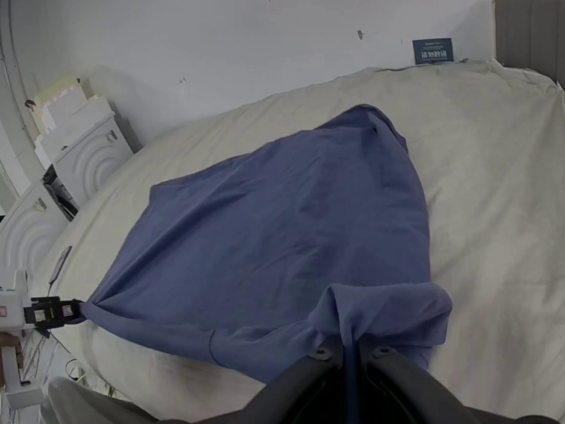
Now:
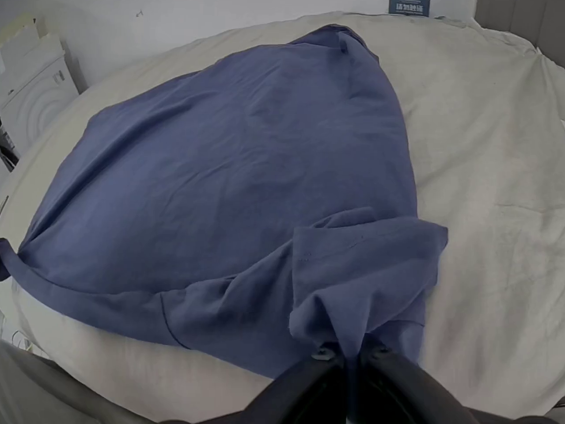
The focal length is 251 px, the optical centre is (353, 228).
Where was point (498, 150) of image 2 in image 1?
[511, 227]
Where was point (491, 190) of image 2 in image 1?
[500, 271]
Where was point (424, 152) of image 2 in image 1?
[443, 240]
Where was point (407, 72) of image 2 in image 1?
[433, 148]
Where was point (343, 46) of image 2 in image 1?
[373, 127]
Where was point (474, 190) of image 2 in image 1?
[484, 273]
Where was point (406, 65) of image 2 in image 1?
[431, 139]
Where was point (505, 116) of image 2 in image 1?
[522, 185]
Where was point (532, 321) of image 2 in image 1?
[523, 385]
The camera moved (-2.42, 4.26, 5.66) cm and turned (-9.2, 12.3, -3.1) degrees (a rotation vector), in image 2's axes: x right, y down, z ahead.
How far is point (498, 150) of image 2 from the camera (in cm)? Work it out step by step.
In image 1: (511, 227)
Lens distortion: too large to triangulate
Estimated depth ≈ 21.7 cm
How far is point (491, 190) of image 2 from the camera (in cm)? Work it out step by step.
In image 1: (500, 271)
Lens distortion: too large to triangulate
Estimated depth ≈ 18.9 cm
